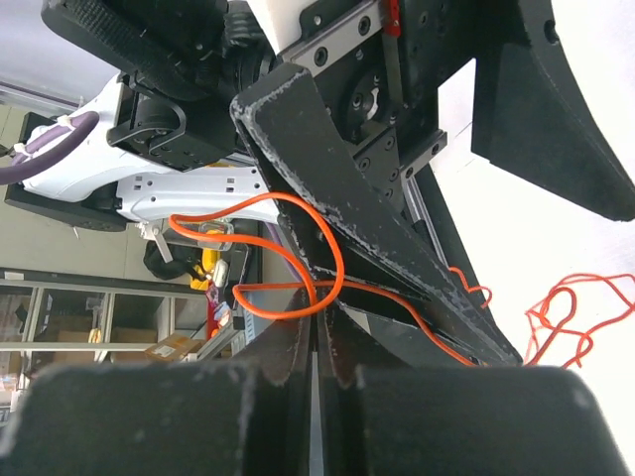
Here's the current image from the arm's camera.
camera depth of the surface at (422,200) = 46.4 centimeters
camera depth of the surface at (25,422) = 3.1 centimeters
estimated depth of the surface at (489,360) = 13.7 centimeters
